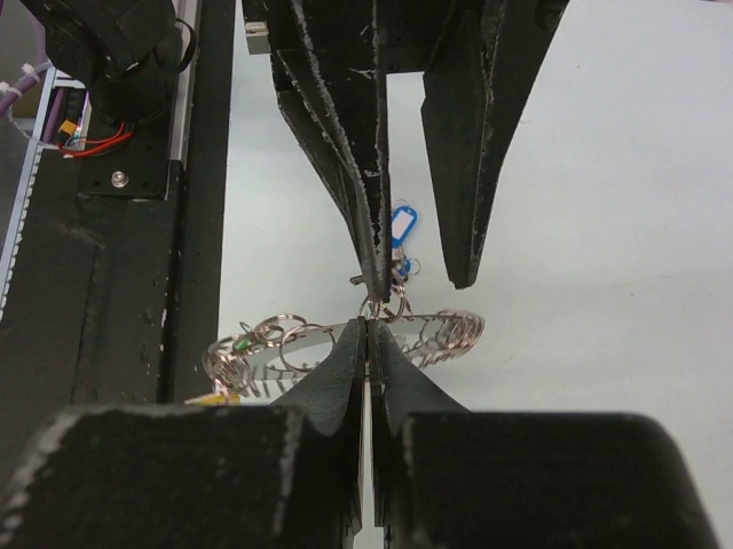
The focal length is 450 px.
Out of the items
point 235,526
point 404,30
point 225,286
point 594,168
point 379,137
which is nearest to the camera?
point 235,526

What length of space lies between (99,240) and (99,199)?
40 millimetres

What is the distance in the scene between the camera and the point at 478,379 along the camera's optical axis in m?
0.396

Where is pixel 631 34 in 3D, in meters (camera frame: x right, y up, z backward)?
(0.348, 0.324, -0.592)

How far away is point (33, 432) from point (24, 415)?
1.5 cm

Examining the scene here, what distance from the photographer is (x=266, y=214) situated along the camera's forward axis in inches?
16.45

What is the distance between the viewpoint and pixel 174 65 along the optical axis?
42.1 cm

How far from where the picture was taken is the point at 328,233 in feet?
1.381

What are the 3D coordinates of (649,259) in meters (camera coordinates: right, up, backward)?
(0.296, 0.019, -0.473)

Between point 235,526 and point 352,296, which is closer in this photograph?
point 235,526

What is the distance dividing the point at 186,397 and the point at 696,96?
69.2 centimetres

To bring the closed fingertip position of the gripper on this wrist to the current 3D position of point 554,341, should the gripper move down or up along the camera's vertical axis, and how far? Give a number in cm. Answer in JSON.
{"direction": "down", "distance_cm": 4.4}

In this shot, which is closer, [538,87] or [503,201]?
[503,201]

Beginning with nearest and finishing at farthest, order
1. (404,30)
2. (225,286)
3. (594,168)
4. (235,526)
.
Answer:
1. (235,526)
2. (404,30)
3. (225,286)
4. (594,168)

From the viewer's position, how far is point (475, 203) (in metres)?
0.126

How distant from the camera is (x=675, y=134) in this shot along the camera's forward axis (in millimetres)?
542

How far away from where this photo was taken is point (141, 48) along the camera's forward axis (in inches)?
13.01

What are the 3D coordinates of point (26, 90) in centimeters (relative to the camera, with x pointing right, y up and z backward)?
(-32.5, 17.6, -41.7)

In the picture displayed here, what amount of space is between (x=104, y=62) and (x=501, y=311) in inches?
15.19

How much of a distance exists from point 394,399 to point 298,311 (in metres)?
0.317

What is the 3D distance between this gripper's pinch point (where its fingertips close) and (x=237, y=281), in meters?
0.270

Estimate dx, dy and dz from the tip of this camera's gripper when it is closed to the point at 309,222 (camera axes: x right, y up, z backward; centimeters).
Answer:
(-5.7, 6.8, -27.2)

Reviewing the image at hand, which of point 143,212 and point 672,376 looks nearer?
point 143,212

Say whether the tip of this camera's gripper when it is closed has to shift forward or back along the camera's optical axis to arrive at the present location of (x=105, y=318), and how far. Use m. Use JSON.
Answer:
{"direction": "forward", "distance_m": 0.206}

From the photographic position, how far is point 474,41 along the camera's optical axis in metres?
0.112

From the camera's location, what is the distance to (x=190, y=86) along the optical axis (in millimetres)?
448

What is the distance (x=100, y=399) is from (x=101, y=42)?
0.855 ft
